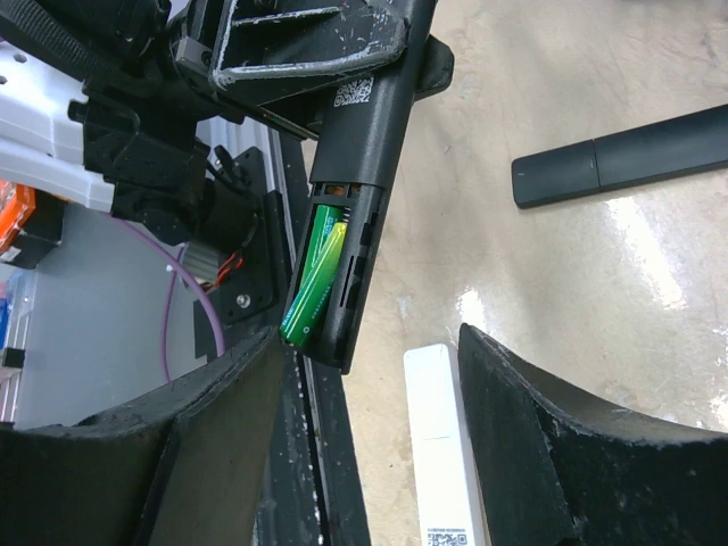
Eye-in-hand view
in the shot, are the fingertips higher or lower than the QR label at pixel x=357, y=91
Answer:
Lower.
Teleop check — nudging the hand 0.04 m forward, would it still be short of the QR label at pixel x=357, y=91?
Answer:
Yep.
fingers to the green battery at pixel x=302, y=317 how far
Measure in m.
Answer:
0.023 m.
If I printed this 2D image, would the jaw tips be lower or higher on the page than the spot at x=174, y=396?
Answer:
Higher.
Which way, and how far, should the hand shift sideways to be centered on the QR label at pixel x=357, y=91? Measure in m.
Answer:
Left by 0.004 m.
